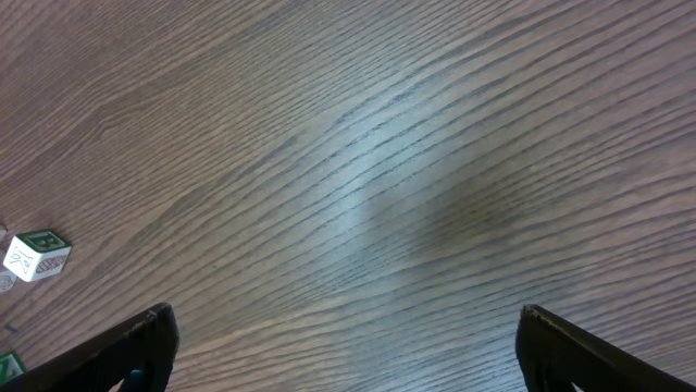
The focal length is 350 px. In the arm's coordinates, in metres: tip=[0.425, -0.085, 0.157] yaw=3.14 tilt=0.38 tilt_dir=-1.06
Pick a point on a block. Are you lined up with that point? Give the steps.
Block: pixel (39, 249)
Spot straight below the gripper: (389, 220)
Error right in the picture ~ -0.291 m
Error up in the picture ~ -0.033 m
Picture right, in the arm's axes = (cos(yaw), sin(yaw)) = (cos(3.14), sin(3.14)) = (-1.000, 0.002)
Picture up, in the arm's axes = (-sin(yaw), cos(yaw)) = (-0.002, -1.000)
Move = error right * picture right + error up * picture up = -0.291 * (-1.000, 0.002) + (-0.033) * (-0.002, -1.000) = (0.291, 0.032) m
Goal = tip + move = (0.425, -0.085) + (0.291, 0.032) = (0.716, -0.053) m
Length of the move = sqrt(0.291**2 + 0.032**2) = 0.293 m
Lined up (within 0.02 m)? 0.293 >= 0.02, so no
